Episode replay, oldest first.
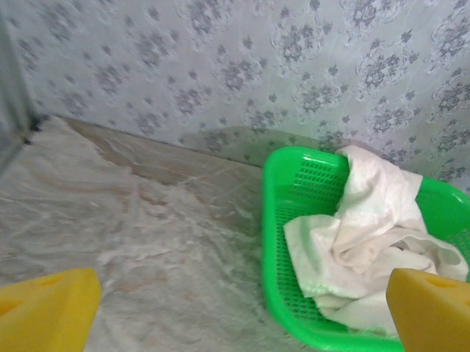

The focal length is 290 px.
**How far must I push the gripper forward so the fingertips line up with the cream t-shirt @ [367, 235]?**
Approximately 10.8 inches.

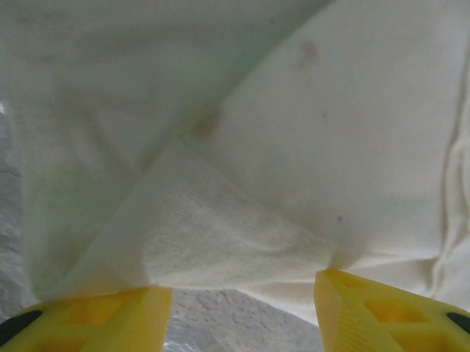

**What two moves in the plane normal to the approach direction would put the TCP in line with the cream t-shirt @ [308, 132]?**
Right by 0.8 inches; up by 1.8 inches.

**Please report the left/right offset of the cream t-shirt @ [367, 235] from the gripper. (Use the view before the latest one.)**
Right by 7.2 inches.

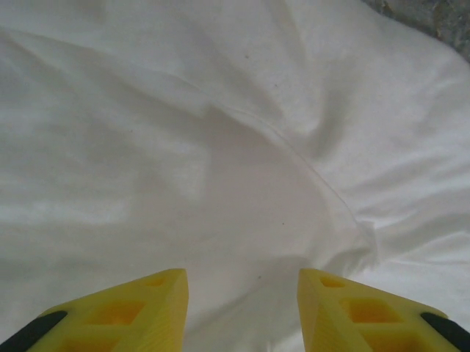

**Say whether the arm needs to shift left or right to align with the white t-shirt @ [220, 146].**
Left.

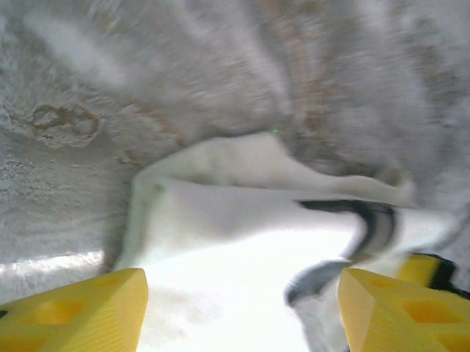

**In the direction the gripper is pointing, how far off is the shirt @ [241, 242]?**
Approximately 1.5 inches.

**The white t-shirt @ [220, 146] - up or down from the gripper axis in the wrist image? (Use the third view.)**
Up.

